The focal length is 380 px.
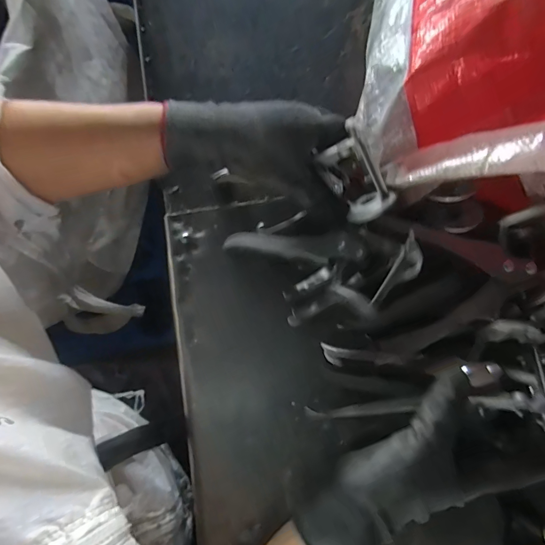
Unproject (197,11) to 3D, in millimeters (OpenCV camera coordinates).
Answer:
(-84, -292, 421)

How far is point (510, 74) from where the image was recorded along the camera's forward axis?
0.802 ft

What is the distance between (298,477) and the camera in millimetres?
309

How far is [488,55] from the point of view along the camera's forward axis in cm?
24.5

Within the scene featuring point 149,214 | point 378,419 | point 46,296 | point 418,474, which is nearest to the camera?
point 418,474

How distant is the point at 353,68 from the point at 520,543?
0.456 m

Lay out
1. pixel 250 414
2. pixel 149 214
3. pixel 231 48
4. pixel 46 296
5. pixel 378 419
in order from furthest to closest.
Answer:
1. pixel 149 214
2. pixel 46 296
3. pixel 231 48
4. pixel 250 414
5. pixel 378 419

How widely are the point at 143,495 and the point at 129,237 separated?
78.6 cm

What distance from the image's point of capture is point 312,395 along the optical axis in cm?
32.1

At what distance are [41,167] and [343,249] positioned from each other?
216 mm

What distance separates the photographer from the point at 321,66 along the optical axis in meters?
0.405

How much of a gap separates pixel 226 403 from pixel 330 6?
439mm

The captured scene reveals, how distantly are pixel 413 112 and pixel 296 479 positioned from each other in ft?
0.998

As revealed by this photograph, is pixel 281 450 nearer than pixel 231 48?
Yes

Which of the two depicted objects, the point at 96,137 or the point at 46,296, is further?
the point at 46,296

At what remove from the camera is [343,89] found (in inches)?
15.84

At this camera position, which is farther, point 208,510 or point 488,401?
point 208,510

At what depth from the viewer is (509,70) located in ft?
0.800

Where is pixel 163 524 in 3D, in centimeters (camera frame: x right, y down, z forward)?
(-9.1, 20.9, 31.4)

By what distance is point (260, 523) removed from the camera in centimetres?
30.2

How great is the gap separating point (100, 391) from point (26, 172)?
256 mm

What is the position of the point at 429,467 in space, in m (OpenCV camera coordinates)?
(0.097, 0.121, 0.233)

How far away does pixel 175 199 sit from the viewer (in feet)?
1.236
